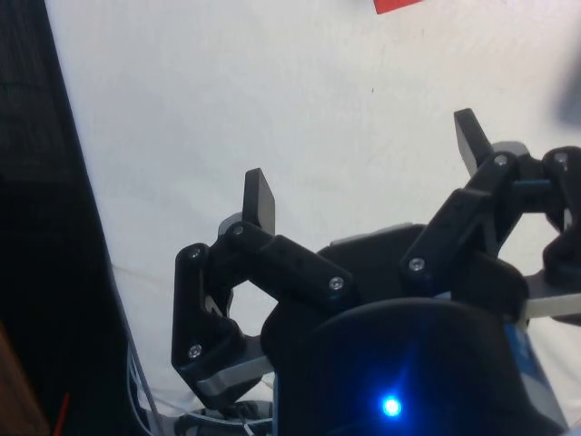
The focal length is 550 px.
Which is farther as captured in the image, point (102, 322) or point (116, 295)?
point (102, 322)

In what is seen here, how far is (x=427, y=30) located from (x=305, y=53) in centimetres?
11.1

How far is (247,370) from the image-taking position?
15.0 cm

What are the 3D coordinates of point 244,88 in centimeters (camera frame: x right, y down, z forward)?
(-4.6, -13.6, 53.9)

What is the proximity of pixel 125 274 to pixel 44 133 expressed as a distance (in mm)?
906

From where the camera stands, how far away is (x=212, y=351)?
0.146m

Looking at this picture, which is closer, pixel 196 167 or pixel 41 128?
pixel 196 167

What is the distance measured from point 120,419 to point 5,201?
2.588 feet

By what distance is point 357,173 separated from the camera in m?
0.614

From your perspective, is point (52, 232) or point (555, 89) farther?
point (52, 232)

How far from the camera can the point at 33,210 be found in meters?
1.587

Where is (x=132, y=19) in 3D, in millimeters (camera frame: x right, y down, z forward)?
(-141, -184, 491)

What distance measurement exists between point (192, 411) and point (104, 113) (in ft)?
1.979

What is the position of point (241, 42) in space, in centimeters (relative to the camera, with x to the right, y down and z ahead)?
(-4.7, -17.0, 50.7)

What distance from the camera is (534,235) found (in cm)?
68.6

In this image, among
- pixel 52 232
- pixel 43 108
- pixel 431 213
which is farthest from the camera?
pixel 52 232

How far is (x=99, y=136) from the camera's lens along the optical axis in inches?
22.71

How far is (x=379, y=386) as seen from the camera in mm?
107

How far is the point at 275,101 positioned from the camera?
0.549m

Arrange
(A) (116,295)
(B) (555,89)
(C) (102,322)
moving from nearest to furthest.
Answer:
(B) (555,89) → (A) (116,295) → (C) (102,322)

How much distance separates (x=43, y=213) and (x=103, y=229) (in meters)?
1.044

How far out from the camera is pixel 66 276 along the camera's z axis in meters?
1.501

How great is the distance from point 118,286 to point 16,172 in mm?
989
